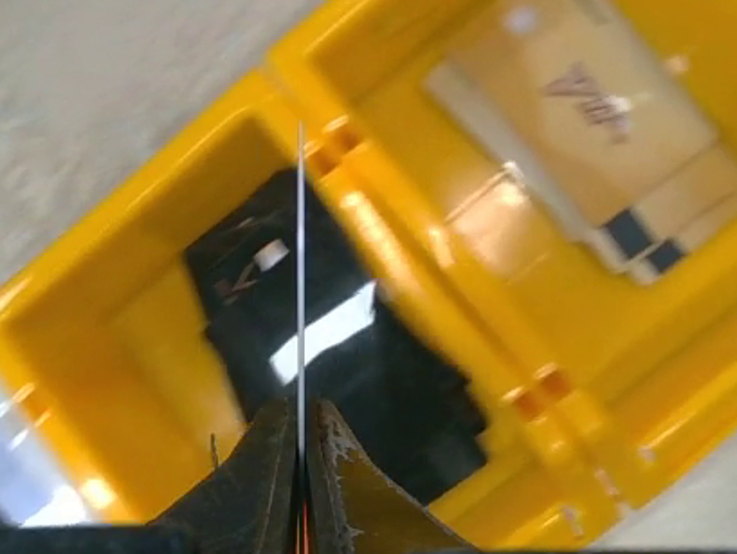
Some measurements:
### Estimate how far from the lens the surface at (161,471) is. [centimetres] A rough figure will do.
25 cm

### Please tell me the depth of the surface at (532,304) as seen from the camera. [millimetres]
288 mm

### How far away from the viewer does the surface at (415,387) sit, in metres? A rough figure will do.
0.28 m

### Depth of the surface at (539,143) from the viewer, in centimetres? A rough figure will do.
28 cm

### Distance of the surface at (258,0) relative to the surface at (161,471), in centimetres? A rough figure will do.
18 cm

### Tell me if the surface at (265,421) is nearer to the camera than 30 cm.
yes

